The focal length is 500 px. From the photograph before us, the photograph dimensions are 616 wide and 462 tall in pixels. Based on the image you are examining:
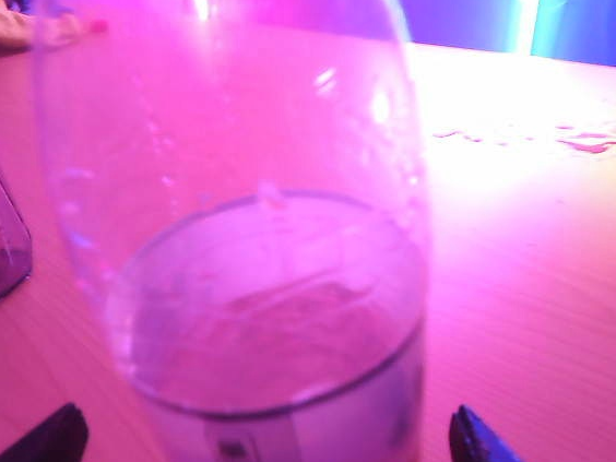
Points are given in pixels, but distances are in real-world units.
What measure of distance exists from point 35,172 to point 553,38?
63.68 inches

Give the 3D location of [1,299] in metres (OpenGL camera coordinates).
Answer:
(-0.185, -0.042, -0.306)

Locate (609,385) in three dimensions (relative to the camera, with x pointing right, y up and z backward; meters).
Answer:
(0.133, -0.068, -0.218)

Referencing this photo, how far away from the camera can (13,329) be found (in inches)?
11.15

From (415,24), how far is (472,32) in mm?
221

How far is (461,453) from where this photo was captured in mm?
94

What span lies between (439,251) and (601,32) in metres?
1.54

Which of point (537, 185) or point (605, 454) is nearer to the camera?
point (605, 454)

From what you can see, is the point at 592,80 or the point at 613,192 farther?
the point at 592,80

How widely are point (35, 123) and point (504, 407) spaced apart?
524mm

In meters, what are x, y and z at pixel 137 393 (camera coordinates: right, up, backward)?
(-0.079, -0.076, -0.233)

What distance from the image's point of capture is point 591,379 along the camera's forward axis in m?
0.22

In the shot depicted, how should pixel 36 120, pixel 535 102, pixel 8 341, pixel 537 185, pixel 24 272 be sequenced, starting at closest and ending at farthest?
pixel 8 341, pixel 24 272, pixel 537 185, pixel 535 102, pixel 36 120

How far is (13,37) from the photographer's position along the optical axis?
0.77 metres

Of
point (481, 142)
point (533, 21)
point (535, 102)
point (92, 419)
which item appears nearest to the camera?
point (92, 419)

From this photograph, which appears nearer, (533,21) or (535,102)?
(535,102)

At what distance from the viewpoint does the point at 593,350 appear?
0.767 feet

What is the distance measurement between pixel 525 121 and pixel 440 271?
0.22 metres

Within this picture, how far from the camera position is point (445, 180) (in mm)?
368

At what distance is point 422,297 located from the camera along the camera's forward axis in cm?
27.1

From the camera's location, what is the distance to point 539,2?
1.54 meters

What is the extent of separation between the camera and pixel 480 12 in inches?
65.87

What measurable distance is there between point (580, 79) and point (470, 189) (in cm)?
24.5
